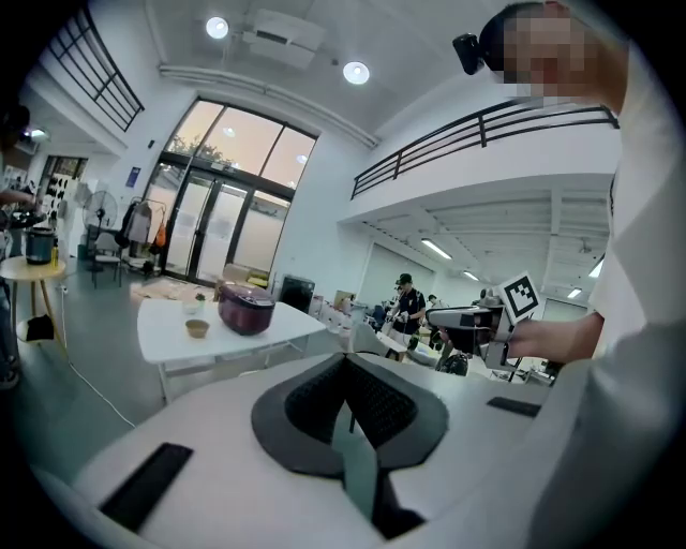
Q: How far off is point x=476, y=194 from whoever took this picture? In m, please. Just the number.
A: 1.34
Q: How far off is point x=302, y=162 from whoever took this picture? In m, please. Just the number.
A: 3.60
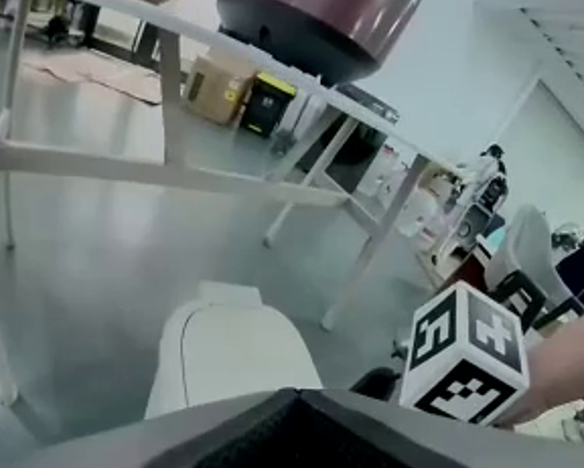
Q: How far off is point x=102, y=29 from whoever took this picture? In m, please. Just the number.
A: 2.82
Q: How far off is point x=126, y=337 from whoever took this picture? In m, please. Just the number.
A: 0.74
